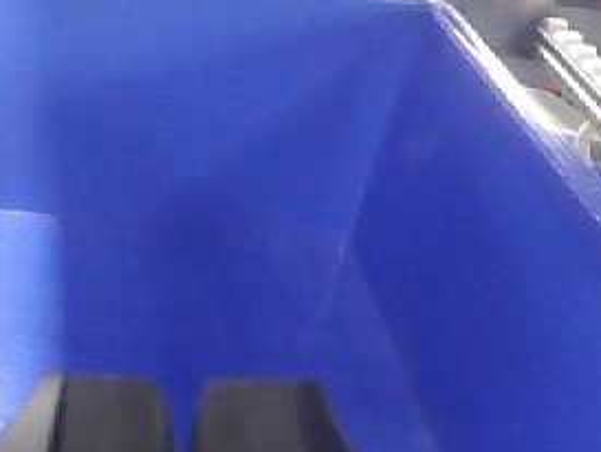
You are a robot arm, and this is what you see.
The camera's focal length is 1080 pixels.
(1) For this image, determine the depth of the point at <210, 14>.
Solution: Approx. 61.7 centimetres.
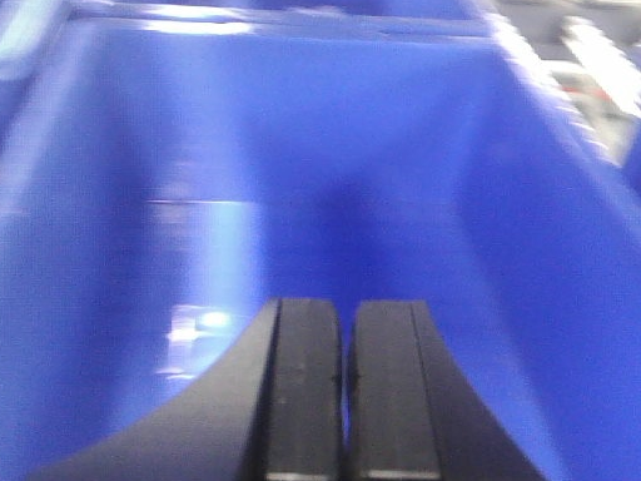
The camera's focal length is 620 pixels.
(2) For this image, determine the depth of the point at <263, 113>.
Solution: Approx. 51.1 centimetres.
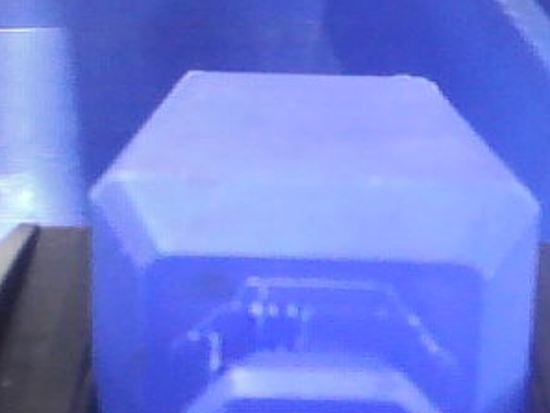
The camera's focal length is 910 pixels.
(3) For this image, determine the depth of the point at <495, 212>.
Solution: Approx. 8.3 centimetres.
